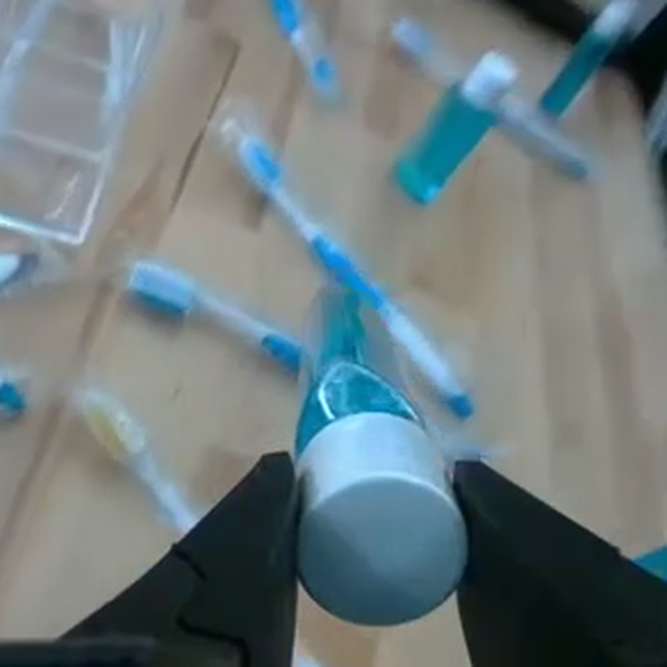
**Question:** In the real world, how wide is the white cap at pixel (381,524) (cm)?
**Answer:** 2.0 centimetres.

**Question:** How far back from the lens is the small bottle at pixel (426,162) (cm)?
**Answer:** 38.5 centimetres.

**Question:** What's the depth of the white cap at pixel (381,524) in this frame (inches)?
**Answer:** 3.6 inches.

